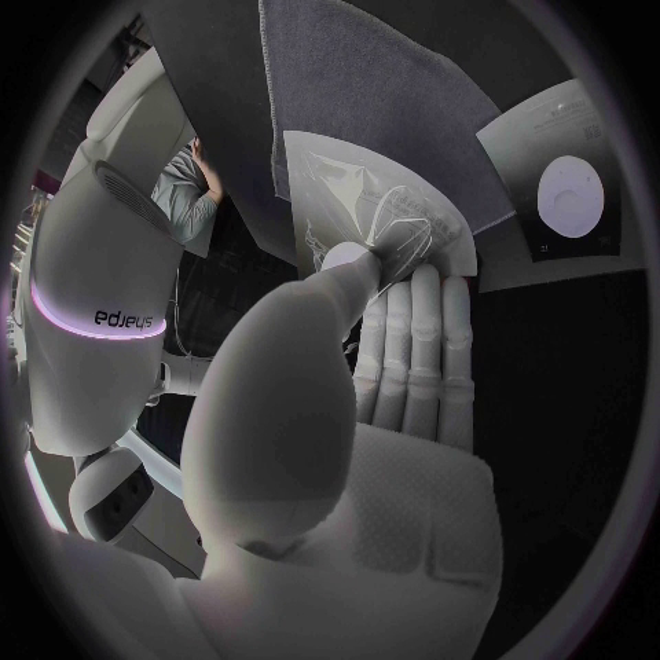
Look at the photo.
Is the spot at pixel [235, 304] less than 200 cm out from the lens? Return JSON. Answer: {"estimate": true}
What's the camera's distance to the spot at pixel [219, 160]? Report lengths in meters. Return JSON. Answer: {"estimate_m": 0.278}
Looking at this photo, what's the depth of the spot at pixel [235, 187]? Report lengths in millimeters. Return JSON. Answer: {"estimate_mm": 364}
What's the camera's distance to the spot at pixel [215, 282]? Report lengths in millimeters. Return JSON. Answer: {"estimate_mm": 1337}
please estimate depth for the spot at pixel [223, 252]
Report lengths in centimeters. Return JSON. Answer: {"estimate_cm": 133.9}
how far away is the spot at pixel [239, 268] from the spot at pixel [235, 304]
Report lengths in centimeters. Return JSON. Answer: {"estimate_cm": 24.0}
